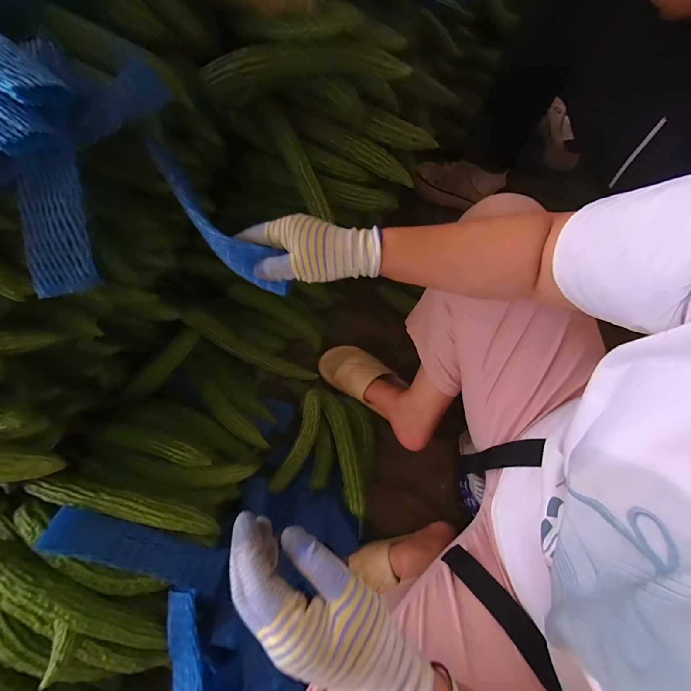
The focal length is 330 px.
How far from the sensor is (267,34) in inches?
16.30

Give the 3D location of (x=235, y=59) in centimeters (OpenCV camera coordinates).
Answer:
(-14.3, -37.3, 42.6)

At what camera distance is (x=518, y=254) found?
32.2 centimetres

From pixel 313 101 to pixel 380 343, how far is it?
0.449 meters

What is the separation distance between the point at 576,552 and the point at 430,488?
0.447m

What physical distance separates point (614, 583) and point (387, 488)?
44.6 cm

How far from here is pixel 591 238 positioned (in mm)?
255

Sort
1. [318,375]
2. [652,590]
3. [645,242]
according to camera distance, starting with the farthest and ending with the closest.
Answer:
1. [318,375]
2. [645,242]
3. [652,590]

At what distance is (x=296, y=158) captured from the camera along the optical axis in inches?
19.88

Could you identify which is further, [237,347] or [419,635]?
[237,347]

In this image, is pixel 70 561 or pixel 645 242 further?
pixel 70 561

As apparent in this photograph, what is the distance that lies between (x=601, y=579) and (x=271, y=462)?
524mm

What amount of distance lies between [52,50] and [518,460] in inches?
24.85

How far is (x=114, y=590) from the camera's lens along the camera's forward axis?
17.68 inches

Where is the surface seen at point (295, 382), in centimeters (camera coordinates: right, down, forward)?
(-10.7, 7.9, 69.1)

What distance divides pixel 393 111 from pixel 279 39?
0.199 metres

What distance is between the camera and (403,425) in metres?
0.614

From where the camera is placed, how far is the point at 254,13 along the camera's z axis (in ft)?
1.273

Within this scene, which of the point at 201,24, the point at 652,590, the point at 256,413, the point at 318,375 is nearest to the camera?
the point at 652,590

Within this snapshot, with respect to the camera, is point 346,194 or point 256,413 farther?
point 256,413

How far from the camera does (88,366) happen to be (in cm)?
57.1

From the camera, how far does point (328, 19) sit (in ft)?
1.251

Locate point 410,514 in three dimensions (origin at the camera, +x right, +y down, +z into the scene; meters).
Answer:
(0.125, 0.327, 0.630)
